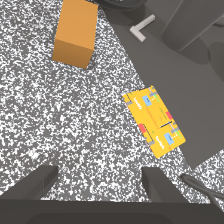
The camera is separated from the block near (75,32) by 20.3 cm.
From the viewpoint of this photo, pixel (21,19) is 22.5 cm away.
The actual distance between the card near (154,121) and the block near (75,32) is close to 13.7 cm.
The straight-line distance between pixel (148,137) and the cup near (204,6) is 17.8 cm.
The card near (154,121) has a depth from the camera of 23.5 cm.
